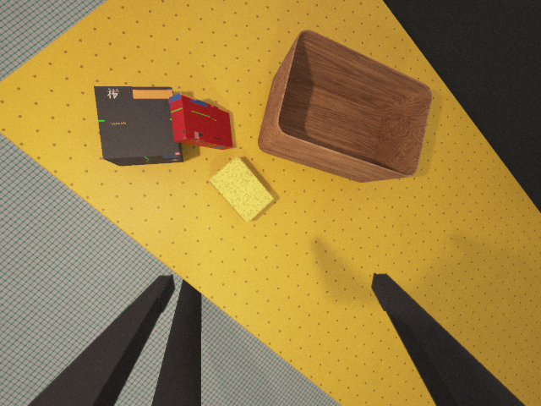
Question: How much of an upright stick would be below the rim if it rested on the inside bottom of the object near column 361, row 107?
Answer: around 110 mm

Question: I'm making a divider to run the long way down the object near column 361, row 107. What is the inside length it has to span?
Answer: around 223 mm

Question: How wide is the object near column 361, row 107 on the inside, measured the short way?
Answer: around 142 mm

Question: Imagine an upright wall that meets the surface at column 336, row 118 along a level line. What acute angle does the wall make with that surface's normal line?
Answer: around 0°

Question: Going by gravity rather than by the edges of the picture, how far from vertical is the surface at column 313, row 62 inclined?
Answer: around 0°

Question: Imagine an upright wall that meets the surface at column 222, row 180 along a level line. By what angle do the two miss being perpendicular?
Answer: around 0°

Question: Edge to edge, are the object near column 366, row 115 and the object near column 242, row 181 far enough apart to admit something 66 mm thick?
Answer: no

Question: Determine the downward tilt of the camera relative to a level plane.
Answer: around 75°

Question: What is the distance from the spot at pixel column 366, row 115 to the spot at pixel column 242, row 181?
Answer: around 280 mm

